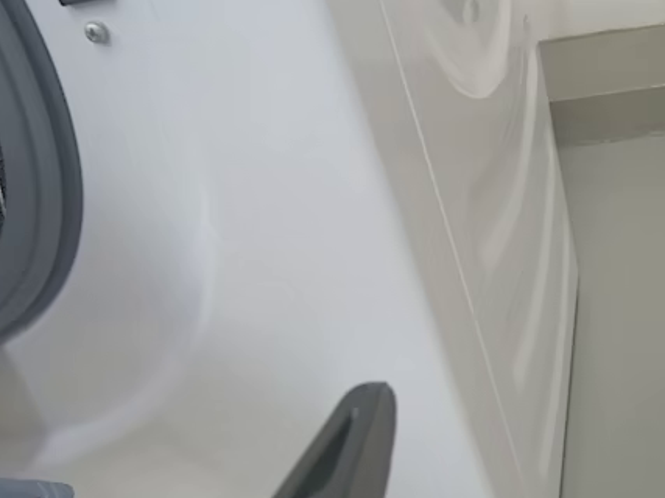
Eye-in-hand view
### How much farther from the viewer is pixel column 656, row 41 than pixel column 134, row 22? Use millimetres.
690 mm

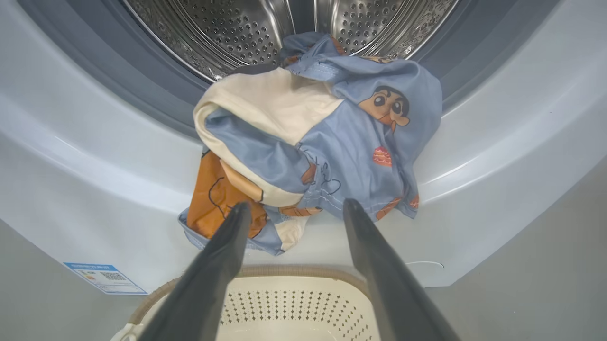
### How much farther from the viewer is pixel column 181, row 173 than pixel column 197, row 295? Use millimetres.
142 mm

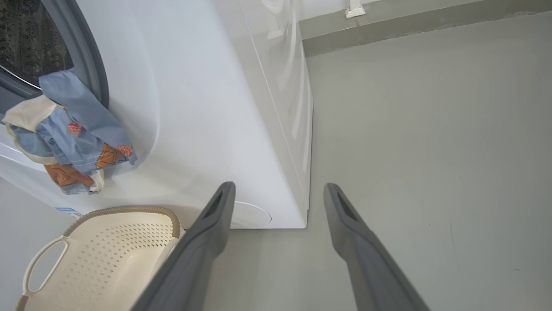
### How much farther from the viewer is pixel column 297, row 35 than pixel column 38, row 119? Use millimetres.
200 mm

